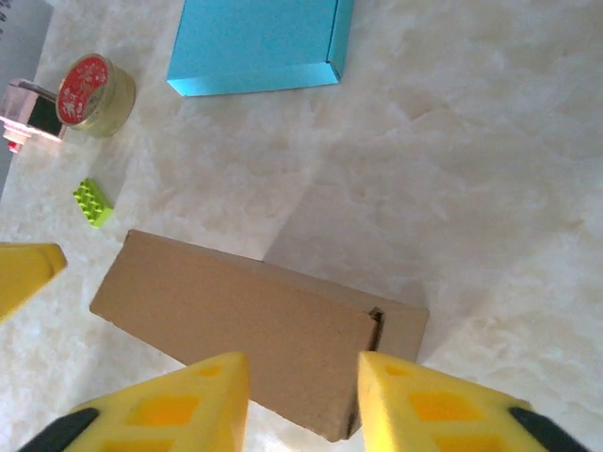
Operator: Would the green brick near 92,201 get closer to the centre if the camera's view shifted left?
Robot: Yes
Operator: Between the claim that the green brick near 92,201 is further left than the small slit near 377,325 and the claim that the small slit near 377,325 is further left than the green brick near 92,201, which is mistaken, the first claim or the second claim?
Robot: The second claim
Operator: Ranking the objects by how close they appear to the image's bottom edge, closest first, does the small slit near 377,325 rank above the green brick near 92,201?
Robot: Yes
Operator: Which direction should the small slit near 377,325 be pushed, toward the camera or away from the camera, so it ends up the same distance from the lens as the green brick near 92,201?
Robot: Away from the camera
